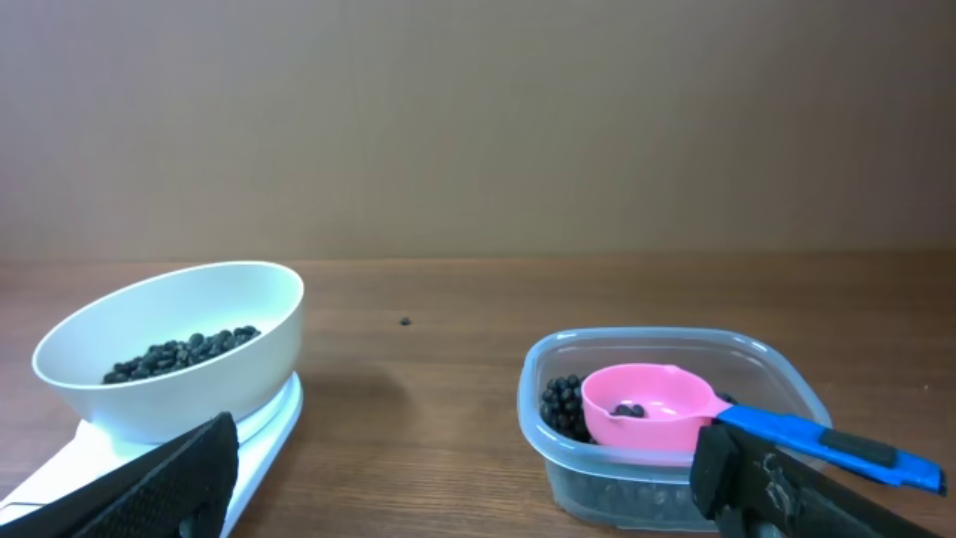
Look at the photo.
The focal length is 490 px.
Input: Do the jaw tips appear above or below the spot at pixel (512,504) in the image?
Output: above
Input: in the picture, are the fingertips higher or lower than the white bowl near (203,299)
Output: lower
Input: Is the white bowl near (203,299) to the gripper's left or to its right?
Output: left
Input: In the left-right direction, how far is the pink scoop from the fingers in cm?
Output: 12.5 centimeters to the right
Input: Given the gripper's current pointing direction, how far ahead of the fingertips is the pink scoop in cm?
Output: 16.5 centimeters
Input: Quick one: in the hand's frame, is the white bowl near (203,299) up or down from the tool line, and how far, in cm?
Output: 12.0 centimeters down
